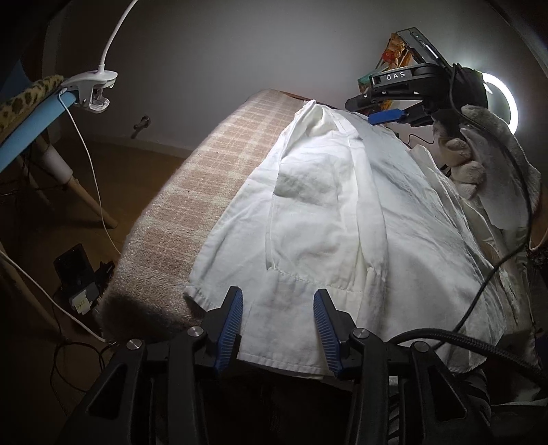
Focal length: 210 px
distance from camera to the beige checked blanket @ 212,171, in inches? 7.7 inches
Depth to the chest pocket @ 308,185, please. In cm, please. 19.4 centimetres
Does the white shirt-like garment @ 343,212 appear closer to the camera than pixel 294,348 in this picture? no
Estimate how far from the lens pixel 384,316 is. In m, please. 0.137 metres
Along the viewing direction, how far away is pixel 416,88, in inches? 5.7 inches
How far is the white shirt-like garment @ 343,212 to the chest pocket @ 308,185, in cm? 4.2 centimetres
